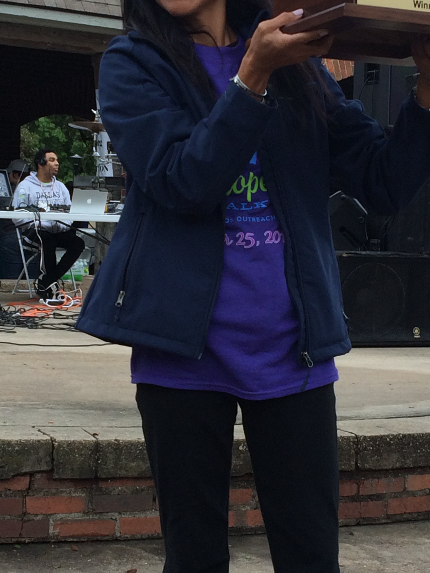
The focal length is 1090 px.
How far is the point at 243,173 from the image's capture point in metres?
2.04

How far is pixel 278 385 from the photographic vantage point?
78.4 inches

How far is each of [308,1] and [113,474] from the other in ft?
7.62

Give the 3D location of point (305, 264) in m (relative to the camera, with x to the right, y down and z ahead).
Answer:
(0.17, -0.04, 2.03)

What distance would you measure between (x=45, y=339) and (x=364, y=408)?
127 inches

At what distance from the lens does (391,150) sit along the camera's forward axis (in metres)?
2.14

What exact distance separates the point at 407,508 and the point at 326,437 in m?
2.54

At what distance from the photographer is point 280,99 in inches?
81.5

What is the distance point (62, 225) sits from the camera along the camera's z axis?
11231mm

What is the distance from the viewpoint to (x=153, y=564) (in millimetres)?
3722

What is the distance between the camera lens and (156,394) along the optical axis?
6.65 feet

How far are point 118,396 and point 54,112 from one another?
1433cm

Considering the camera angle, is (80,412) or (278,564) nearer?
(278,564)

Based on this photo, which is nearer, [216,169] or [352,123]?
[216,169]

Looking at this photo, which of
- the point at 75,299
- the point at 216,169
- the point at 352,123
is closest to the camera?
the point at 216,169

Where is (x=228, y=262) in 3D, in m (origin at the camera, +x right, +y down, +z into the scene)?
(0.02, -0.04, 2.00)

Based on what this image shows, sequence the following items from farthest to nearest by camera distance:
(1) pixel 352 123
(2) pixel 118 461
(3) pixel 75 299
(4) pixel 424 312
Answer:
(3) pixel 75 299 → (4) pixel 424 312 → (2) pixel 118 461 → (1) pixel 352 123

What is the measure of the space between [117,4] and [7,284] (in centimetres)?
333

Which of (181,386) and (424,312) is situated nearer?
(181,386)

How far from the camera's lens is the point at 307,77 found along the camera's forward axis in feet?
6.91

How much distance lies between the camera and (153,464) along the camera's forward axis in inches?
81.6

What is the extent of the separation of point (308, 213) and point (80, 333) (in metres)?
6.35

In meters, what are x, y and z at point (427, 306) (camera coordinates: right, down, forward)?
(1.46, 0.14, 7.54)
